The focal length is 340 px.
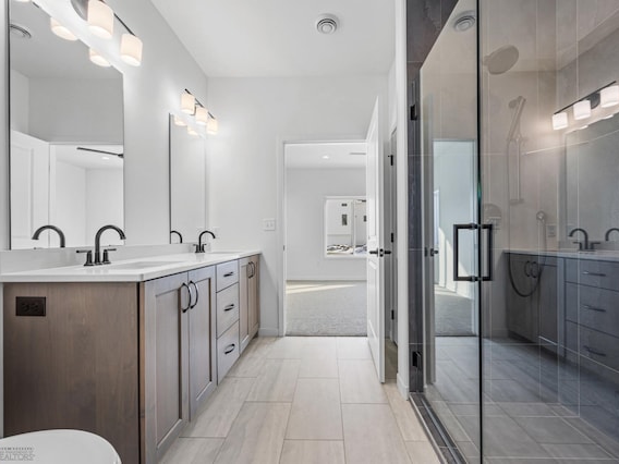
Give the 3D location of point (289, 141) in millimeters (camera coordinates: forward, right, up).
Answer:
(3487, -206, 945)

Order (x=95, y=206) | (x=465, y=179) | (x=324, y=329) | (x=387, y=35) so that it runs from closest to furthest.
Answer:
(x=465, y=179)
(x=95, y=206)
(x=387, y=35)
(x=324, y=329)

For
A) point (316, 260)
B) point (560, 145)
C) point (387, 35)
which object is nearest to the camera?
point (560, 145)

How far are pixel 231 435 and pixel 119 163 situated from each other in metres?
1.68

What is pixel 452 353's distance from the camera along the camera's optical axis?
171 cm

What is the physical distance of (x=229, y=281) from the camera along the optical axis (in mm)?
2462

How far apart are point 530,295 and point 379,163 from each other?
1.54m

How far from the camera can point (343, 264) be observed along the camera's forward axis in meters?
7.56

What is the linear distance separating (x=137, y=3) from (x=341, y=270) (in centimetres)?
606

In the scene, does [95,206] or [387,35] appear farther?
[387,35]

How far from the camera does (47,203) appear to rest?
1575 mm

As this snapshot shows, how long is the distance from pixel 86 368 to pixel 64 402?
0.15 meters

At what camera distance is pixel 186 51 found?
308 centimetres

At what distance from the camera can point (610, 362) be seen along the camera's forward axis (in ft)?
2.73

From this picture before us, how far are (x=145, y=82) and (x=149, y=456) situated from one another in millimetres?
2283

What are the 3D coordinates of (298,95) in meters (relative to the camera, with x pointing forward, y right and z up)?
(3.50, -0.12, 1.43)

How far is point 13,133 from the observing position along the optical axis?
142 centimetres

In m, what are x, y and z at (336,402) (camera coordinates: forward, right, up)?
(2.03, 0.16, -1.03)

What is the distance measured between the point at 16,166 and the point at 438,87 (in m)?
2.07

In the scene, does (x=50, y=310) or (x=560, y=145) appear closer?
(x=560, y=145)

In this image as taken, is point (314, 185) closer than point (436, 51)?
No

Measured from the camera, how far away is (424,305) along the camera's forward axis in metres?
2.04

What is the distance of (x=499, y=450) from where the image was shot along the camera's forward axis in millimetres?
1245
